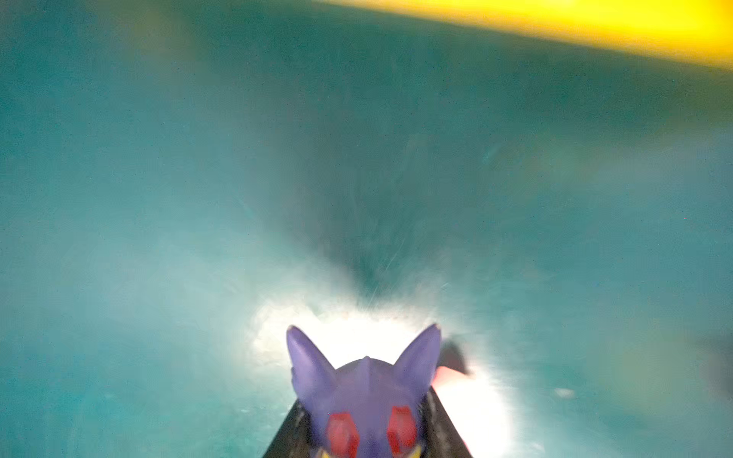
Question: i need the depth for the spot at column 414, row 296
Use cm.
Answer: 16.2 centimeters

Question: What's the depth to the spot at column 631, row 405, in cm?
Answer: 16.2 centimeters

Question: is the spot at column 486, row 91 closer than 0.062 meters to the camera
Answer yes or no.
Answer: No

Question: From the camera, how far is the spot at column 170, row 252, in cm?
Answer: 16.8 centimeters

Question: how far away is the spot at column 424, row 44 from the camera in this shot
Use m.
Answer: 0.143 meters

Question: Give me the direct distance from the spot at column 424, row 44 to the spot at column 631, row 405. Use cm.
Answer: 24.2 centimeters

